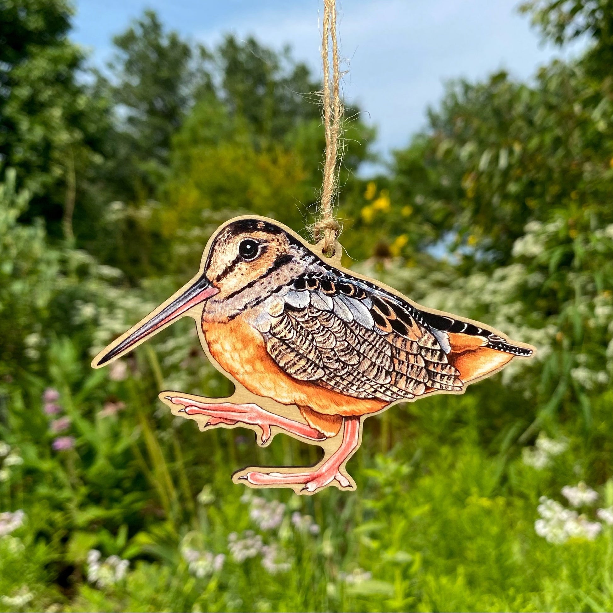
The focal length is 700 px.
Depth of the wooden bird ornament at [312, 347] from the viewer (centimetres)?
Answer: Depth: 15.3 centimetres.
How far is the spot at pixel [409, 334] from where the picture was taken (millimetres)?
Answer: 156 millimetres from the camera.
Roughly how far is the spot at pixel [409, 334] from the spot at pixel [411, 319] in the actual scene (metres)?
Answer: The distance is about 0.003 metres.
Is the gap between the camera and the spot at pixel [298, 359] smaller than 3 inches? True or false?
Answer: False
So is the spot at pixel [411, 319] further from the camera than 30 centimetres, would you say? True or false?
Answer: False
